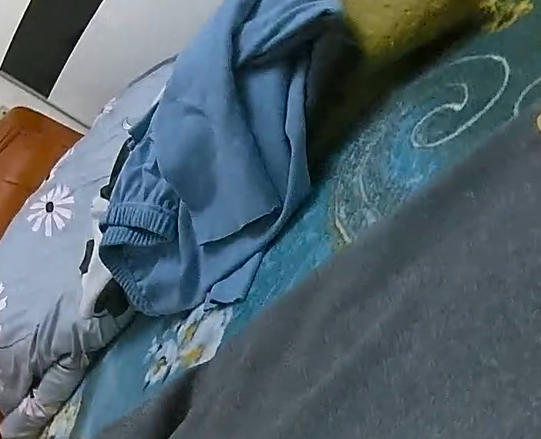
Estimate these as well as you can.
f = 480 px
Input: distance camera pixel (205,266)
(a) 85 centimeters
(b) 40 centimeters
(c) 177 centimeters
Output: b
Input: nearer the camera? pixel (384,196) or pixel (77,182)
(a) pixel (77,182)
(b) pixel (384,196)
Output: b
Input: need distance pixel (344,155) to pixel (4,407)
(a) 54 centimeters
(b) 18 centimeters
(c) 31 centimeters
(d) 92 centimeters
Output: d
